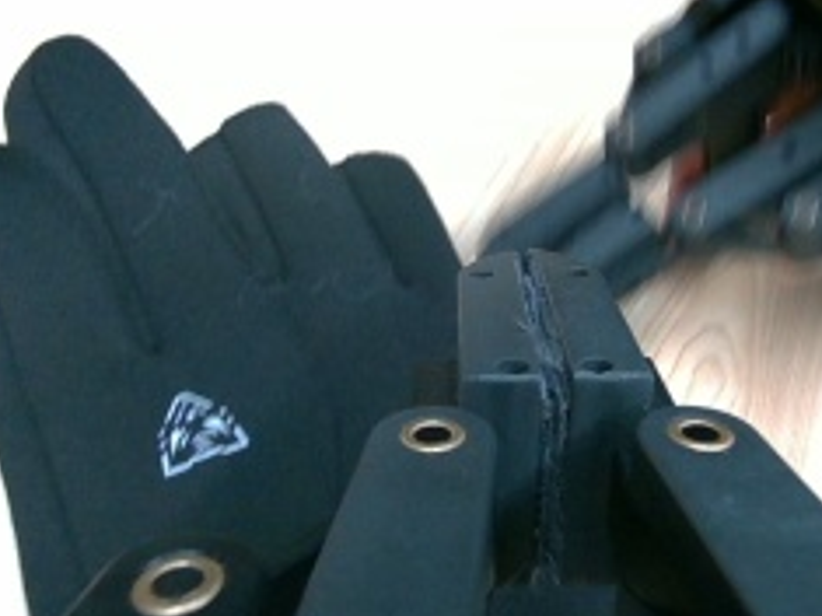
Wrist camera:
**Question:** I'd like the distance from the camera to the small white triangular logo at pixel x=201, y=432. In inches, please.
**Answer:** It's about 6.4 in away.

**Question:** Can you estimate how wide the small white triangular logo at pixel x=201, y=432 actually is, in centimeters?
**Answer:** That'd be about 1.6 cm.

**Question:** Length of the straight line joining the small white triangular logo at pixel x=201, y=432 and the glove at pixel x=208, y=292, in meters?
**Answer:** Estimated: 0.036 m.

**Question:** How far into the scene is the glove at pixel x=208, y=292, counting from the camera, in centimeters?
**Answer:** Depth: 18.1 cm.

